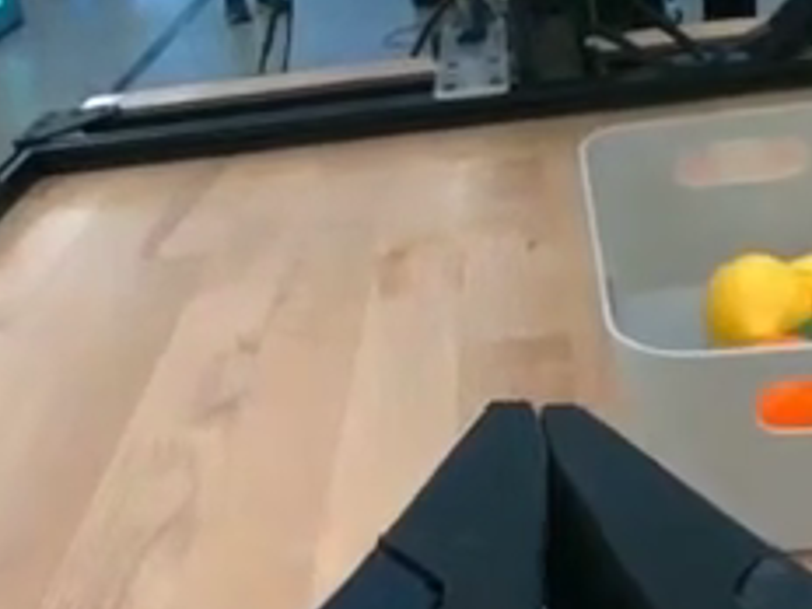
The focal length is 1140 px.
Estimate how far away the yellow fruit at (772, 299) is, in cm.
43.4
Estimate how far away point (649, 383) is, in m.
0.331
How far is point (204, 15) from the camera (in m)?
5.248
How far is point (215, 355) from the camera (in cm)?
53.5
